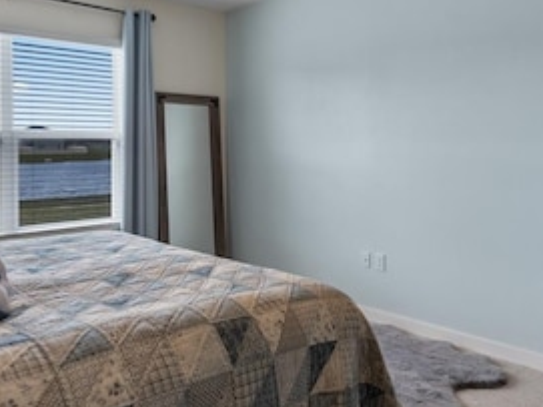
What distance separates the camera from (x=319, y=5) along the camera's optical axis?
4.12m

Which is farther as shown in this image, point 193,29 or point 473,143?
point 193,29

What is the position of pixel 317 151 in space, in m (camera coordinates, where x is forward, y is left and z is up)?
(4.30, -0.37, 0.43)

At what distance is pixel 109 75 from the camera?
4.41 metres

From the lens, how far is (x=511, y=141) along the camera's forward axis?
3108 mm

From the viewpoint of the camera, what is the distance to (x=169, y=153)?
4.74 metres

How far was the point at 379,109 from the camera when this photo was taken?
3.79 meters

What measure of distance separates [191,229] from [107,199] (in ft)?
2.61

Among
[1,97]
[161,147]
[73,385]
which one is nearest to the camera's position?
[73,385]

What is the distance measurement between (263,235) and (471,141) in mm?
2122

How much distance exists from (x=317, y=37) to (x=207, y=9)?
4.07ft

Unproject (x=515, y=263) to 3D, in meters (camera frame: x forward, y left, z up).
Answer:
(3.18, -1.42, -0.33)

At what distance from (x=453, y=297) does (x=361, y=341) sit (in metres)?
1.88

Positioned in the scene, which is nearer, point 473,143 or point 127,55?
point 473,143

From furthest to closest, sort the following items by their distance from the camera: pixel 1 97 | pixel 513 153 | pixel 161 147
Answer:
pixel 161 147, pixel 1 97, pixel 513 153

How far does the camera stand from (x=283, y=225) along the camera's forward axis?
4.66 meters

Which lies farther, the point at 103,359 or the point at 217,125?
the point at 217,125

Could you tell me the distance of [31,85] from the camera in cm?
401

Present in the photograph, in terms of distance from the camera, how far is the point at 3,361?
1.31 metres

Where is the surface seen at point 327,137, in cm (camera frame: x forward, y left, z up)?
(420, -44, 53)

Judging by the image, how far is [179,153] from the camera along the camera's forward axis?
4.82 meters

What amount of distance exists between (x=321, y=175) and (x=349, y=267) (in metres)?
0.73

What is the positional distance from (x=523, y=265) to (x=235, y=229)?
8.69 ft
